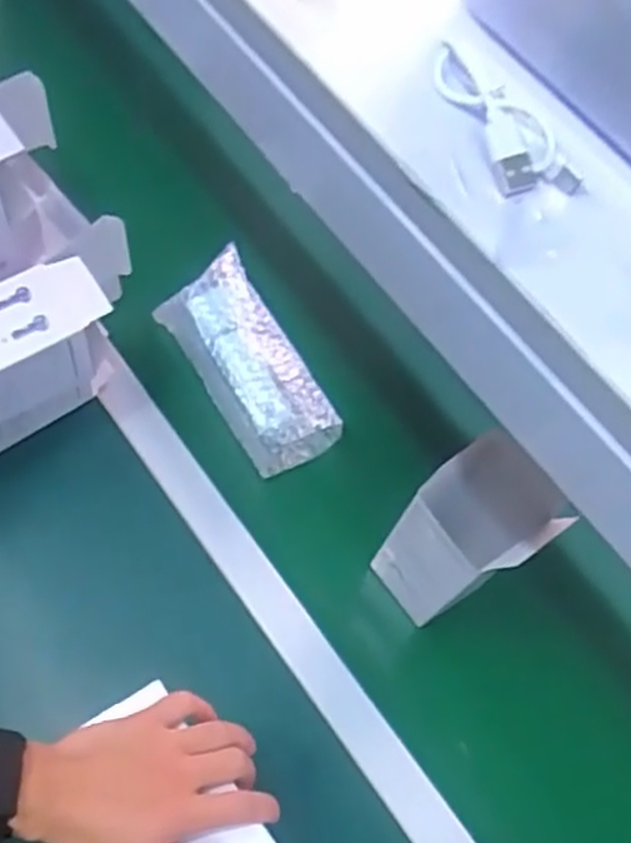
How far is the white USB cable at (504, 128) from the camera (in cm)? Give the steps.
Edge pixels: (443, 42), (535, 187)
True size ≈ 6.3 cm
Apparent size = √((535 - 443)² + (187 - 42)²) = 172 px
Focal length ≈ 840 px
Distance = focal length × true size / apparent size = 840 × 6.3 / 172 = 30.8 cm
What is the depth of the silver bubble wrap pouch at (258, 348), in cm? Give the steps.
Edge pixels: (195, 278), (316, 457)
True size ≈ 20.3 cm
Apparent size = √((316 - 195)² + (457 - 278)²) = 216 px
Distance = focal length × true size / apparent size = 840 × 20.3 / 216 = 78.9 cm
